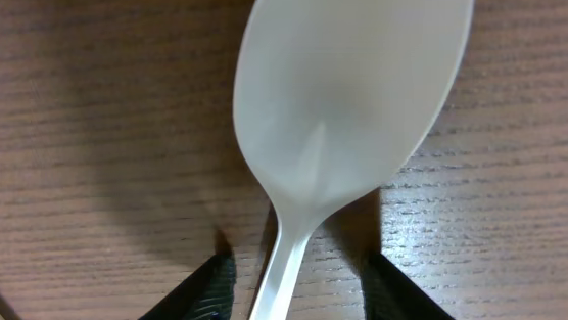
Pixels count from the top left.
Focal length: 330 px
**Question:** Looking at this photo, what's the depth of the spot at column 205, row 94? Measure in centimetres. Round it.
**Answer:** About 7 centimeters.

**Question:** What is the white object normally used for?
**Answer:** It is normally used for scooping, stirring or eating food.

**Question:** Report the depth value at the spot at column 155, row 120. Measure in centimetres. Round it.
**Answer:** About 7 centimeters.

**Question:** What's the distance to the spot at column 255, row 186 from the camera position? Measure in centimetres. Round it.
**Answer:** About 8 centimeters.

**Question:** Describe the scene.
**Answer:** A white spoon lies on a brown surface with a wood-grain look. Two dark gripper fingertips show at the bottom of the view, on either side of the spoon's handle.

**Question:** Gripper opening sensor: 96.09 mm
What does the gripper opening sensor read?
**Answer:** The gripper opening sensor reads 96.09 mm.

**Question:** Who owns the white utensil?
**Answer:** Can't tell from the photo.

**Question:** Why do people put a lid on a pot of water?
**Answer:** A lid keeps heat in so the water boils faster.

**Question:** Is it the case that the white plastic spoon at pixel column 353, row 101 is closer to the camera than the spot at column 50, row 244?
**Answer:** Yes.

